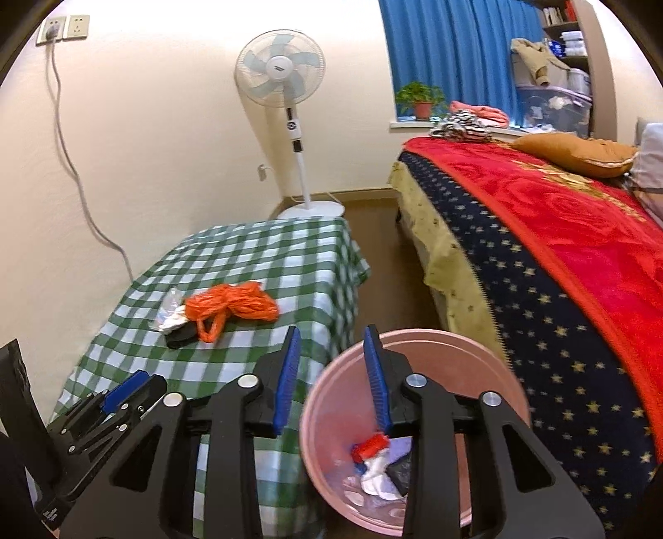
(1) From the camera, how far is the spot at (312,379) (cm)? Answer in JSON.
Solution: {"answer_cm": 26.9}
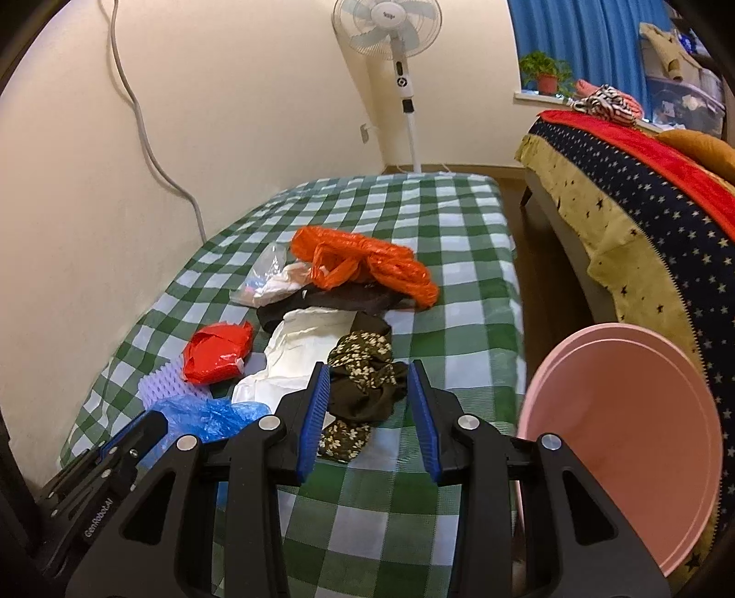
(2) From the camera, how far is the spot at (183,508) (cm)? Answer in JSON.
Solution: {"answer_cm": 4.1}
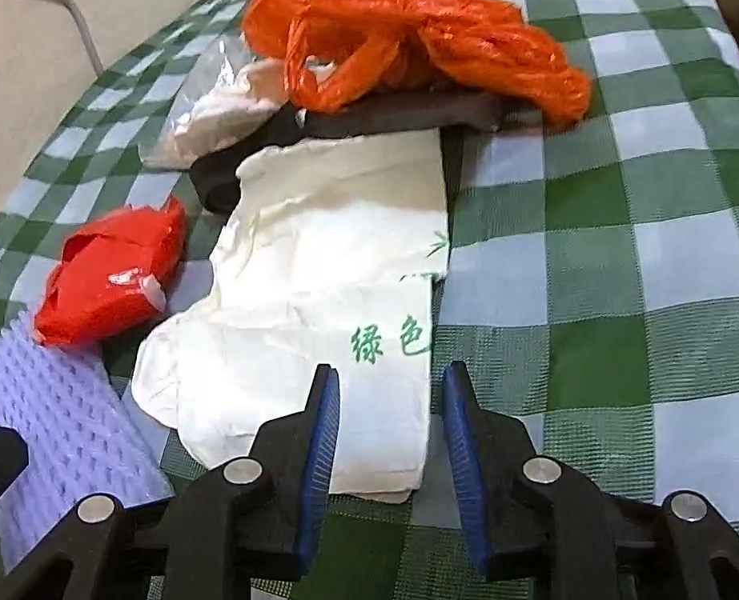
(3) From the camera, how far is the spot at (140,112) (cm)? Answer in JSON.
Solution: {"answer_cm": 30.2}
